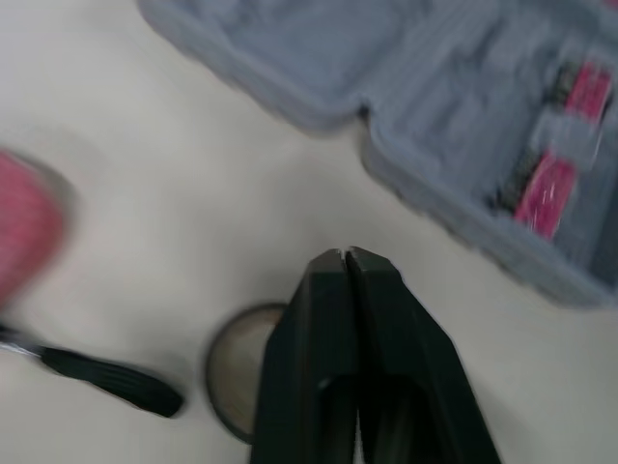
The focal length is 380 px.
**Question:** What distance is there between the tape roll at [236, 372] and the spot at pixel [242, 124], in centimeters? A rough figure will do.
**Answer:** 10 cm.

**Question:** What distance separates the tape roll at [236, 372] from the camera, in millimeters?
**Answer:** 117 mm.

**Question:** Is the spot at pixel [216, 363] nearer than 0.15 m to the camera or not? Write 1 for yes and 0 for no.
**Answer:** 1

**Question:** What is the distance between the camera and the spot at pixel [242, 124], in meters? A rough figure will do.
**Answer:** 0.16 m.

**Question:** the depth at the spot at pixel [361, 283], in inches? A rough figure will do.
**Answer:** 3 in.

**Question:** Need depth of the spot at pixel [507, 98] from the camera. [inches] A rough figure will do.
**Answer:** 8 in.

